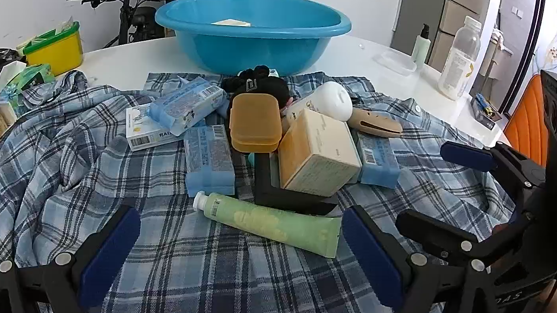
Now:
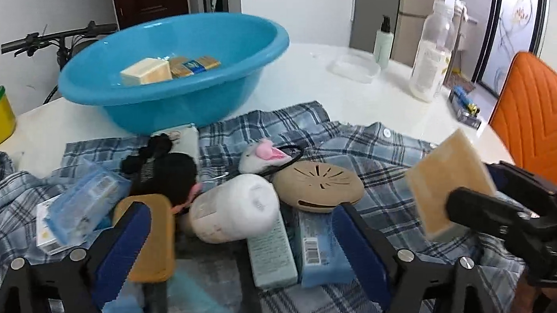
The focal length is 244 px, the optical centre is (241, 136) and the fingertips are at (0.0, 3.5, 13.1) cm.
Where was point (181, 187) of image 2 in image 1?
[281, 97]
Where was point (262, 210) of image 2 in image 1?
[344, 104]
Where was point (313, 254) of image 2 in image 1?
[370, 158]
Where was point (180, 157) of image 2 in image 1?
[278, 79]
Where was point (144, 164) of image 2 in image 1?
[246, 82]
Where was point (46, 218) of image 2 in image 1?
[140, 116]
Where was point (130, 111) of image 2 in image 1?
[222, 48]
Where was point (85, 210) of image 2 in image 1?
[194, 106]
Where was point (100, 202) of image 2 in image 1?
[207, 103]
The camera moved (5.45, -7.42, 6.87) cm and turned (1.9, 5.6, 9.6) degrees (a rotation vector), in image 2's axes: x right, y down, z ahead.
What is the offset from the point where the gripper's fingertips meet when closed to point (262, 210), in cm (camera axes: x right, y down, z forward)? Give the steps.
In image 1: (344, 104)
Lens distortion: small
Without the rotation = (344, 104) rotated by (-1.9, -5.6, -9.6) degrees = (311, 99)
Disparity in y = 99 − 210 = -111 px
Pixels from centre = 99 − 136 = -37 px
Depth = (focal length × move down − pixels from centre × move ahead) / disparity = (244 × (-7.42) − (-37) × 6.87) / (-111) = (-1810.48 − (-254.19)) / (-111) = -1556.29 / (-111) = 14.0 cm
Right of the camera ≈ 1.3 cm
Down from the camera ≈ 4.5 cm
Offset = (right, down, depth) − fingertips = (1.3, 4.5, 14.0) − (0.0, 3.5, 13.1) = (1.3, 1.0, 0.9) cm
Between the fingers? maybe
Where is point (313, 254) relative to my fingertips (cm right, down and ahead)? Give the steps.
In image 1: (370, 158)
Lens distortion: too large to triangulate
Depth ≈ 15.2 cm
Right of the camera ≈ 5.1 cm
Down from the camera ≈ 8.3 cm
Offset = (right, down, depth) − fingertips = (5.1, 8.3, 15.2) − (0.0, 3.5, 13.1) = (5.1, 4.8, 2.1) cm
Between the fingers? no
